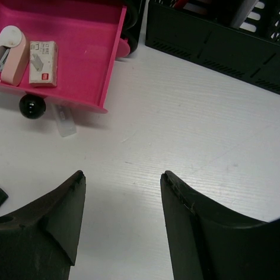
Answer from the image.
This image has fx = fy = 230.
Operator: Please say if the stapler @ x=7, y=47 is on the left or right of the tool.
Robot: left
Operator: Please say if the staple box @ x=44, y=55 is on the left or right of the tool.
Robot: left
Operator: Please say if the drawer @ x=104, y=60 is on the left or right of the tool.
Robot: left
